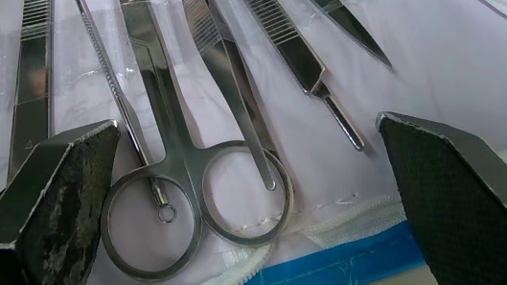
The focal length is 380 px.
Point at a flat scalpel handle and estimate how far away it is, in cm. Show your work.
Location: (33, 54)
Opposite edges: (19, 53), (52, 56)
Size in the image = √((52 - 19)² + (56 - 53)²) = 33 px
Actual size ≈ 1.1 cm
Depth = focal length · actual size / size in the image = 380 · 1.1 / 33 = 12.7 cm
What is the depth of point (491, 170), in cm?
6.3
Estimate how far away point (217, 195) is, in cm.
9.2
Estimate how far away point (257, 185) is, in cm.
9.3
